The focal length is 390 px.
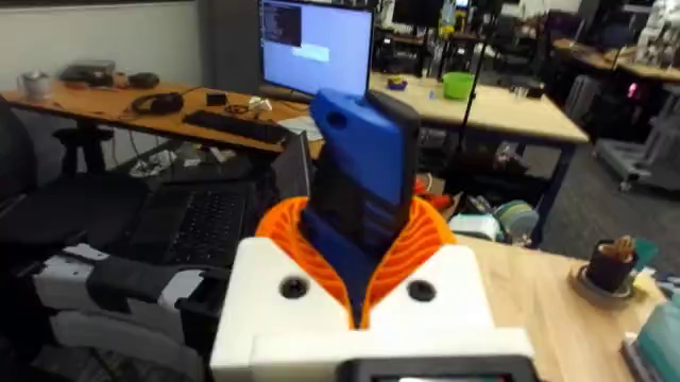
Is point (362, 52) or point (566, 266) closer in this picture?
point (566, 266)

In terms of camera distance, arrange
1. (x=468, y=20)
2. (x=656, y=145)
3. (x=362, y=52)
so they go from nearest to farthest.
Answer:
(x=362, y=52) < (x=656, y=145) < (x=468, y=20)

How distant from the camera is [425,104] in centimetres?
251.3

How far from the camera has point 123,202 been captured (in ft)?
5.652

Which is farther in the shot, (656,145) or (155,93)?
(656,145)

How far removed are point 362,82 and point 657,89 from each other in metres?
4.842

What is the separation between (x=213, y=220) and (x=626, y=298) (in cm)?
89.5

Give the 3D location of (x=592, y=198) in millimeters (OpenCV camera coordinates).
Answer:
(2226, 120, 3490)

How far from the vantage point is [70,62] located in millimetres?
2224

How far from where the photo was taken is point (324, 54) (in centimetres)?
163.7

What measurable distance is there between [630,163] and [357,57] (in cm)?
375.1

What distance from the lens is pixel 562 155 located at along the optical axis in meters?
2.370

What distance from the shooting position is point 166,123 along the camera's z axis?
1.710 metres

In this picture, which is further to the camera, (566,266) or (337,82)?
(337,82)

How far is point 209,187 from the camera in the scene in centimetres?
103.4

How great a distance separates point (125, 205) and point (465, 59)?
2975 millimetres

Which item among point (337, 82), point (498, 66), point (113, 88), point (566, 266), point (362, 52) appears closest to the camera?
point (566, 266)

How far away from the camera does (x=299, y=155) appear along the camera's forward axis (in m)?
0.922

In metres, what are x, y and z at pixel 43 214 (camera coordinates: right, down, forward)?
(-1.227, 0.119, 1.580)

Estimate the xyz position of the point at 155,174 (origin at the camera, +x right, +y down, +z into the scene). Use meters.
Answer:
(-1.416, -0.083, 2.917)

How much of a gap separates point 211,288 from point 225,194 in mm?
592

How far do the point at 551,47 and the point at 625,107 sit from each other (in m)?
1.554

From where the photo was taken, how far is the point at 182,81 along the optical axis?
10.675ft
